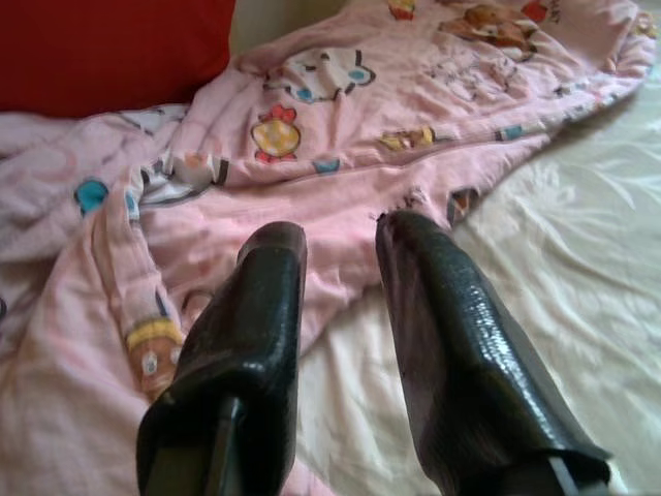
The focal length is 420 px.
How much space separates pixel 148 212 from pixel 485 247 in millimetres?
360

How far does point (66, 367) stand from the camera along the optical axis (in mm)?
303

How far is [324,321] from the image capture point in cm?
37.2

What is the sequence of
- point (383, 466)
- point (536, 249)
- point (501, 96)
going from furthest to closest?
point (501, 96) → point (536, 249) → point (383, 466)

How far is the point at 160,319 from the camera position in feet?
1.085

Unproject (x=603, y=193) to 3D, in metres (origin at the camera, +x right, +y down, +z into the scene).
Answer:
(0.358, -0.066, 0.522)

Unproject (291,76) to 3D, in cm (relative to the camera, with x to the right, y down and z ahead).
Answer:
(-5.6, -28.9, 71.0)

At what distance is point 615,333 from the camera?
0.391 metres

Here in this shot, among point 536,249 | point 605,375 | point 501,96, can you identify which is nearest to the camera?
point 605,375

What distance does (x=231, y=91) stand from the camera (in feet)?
2.276

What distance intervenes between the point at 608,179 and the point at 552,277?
208 mm

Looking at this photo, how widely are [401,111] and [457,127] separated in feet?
0.354

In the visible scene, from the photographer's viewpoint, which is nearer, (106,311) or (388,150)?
(106,311)

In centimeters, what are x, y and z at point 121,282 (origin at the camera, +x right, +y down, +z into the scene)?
(-16.8, 3.1, 34.4)

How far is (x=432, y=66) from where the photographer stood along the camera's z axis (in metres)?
0.727

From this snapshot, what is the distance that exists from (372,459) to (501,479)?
29.4 centimetres

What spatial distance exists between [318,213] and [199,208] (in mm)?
127

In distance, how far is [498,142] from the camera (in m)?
0.550

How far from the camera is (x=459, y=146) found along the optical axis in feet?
1.743

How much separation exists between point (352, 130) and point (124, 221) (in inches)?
13.58

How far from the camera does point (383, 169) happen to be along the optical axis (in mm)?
496

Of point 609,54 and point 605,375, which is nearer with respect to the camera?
point 605,375

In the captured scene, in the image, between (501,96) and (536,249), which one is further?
(501,96)
